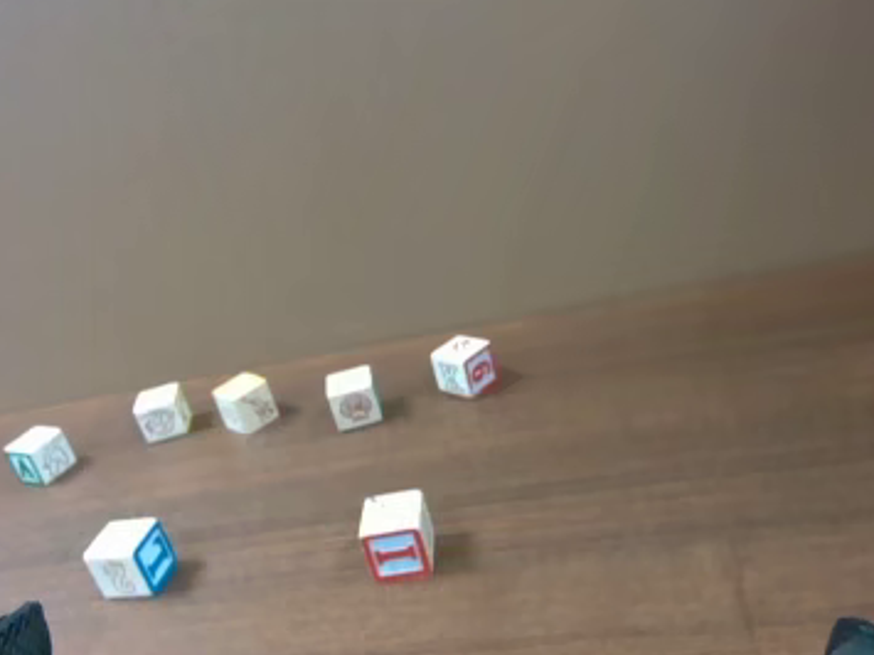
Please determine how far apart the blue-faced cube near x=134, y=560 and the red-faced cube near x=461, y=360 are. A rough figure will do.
0.23 m

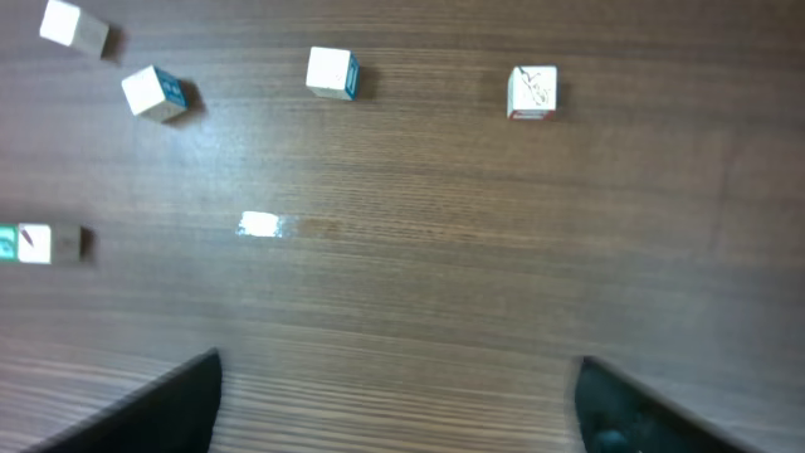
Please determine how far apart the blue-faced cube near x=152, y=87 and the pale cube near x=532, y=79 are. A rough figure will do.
0.29 m

